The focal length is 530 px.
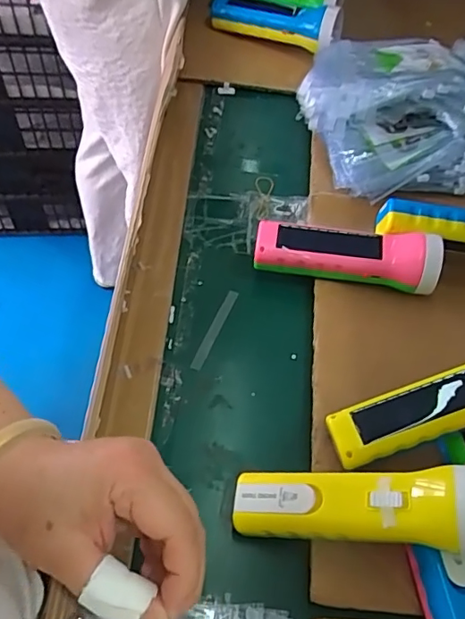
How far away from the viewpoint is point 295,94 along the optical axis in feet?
2.019

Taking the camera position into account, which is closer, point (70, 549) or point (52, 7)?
point (70, 549)

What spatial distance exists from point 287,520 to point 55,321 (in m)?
1.327

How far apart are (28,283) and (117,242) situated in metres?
0.492

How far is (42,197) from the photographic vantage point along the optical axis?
4.322 ft

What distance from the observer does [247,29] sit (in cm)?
67.6

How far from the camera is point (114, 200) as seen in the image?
1049 mm

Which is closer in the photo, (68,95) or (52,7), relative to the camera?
(52,7)

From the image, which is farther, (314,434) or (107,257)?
(107,257)

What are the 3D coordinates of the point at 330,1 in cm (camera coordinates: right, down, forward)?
(11.7, -36.2, 66.1)

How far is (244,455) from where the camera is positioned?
401 millimetres

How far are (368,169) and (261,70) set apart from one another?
0.253 metres

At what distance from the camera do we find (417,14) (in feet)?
2.649

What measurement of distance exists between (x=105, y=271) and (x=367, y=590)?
1009mm

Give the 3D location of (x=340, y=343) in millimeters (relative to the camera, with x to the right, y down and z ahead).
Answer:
(101, 32, 488)

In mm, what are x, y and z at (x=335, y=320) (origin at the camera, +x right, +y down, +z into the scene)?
(95, 11, 482)

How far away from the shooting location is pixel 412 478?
1.058 feet

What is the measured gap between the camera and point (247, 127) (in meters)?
0.615

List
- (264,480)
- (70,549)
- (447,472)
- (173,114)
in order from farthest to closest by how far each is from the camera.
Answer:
(173,114)
(264,480)
(447,472)
(70,549)

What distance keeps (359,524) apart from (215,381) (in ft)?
0.562

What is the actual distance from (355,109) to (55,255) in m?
1.079

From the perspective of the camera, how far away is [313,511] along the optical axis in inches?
13.11

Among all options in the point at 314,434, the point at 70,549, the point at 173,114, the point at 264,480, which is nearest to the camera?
the point at 70,549
